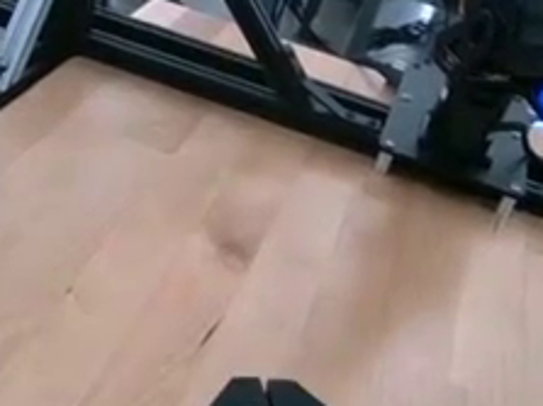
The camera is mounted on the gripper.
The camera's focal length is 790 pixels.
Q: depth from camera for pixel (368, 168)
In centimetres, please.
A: It's about 68.7 centimetres away.
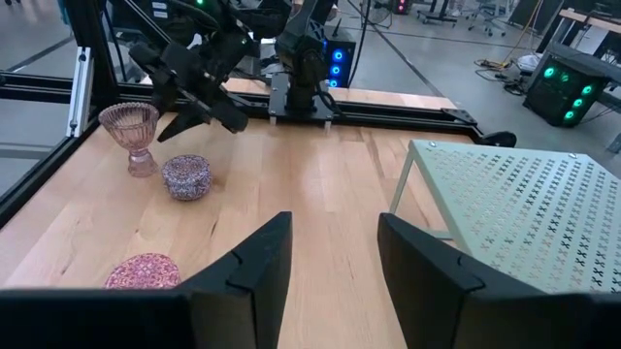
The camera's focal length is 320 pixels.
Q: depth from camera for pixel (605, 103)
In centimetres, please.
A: It's about 302.1 centimetres away.
